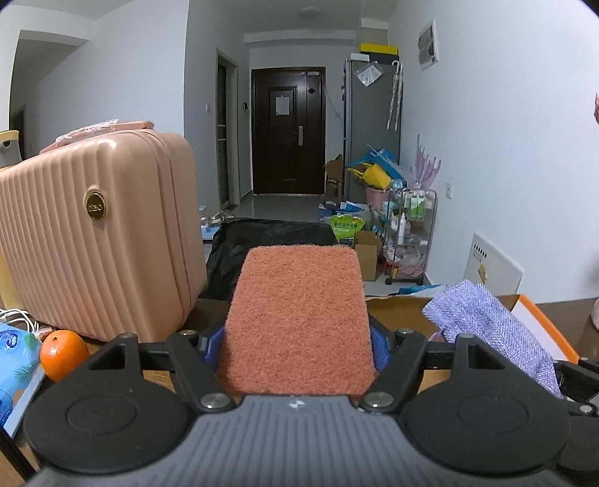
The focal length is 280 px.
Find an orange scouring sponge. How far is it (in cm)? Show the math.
Location: (297, 318)
Opposite edges: (226, 320), (368, 320)
Size in the image = 368 − 226 = 142 px
True size ≈ 6.6 cm
Distance = focal length × true size / size in the image = 280 × 6.6 / 142 = 13.0 cm
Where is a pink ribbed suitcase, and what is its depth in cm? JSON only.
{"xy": [93, 239], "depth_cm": 20.8}
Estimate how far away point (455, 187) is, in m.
1.388
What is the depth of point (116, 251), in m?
0.211
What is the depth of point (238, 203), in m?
3.854
